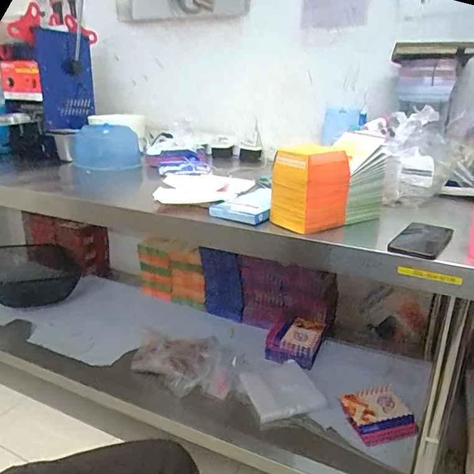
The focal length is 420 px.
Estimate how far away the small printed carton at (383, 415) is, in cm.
117.4
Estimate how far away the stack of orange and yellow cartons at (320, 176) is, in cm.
86.7
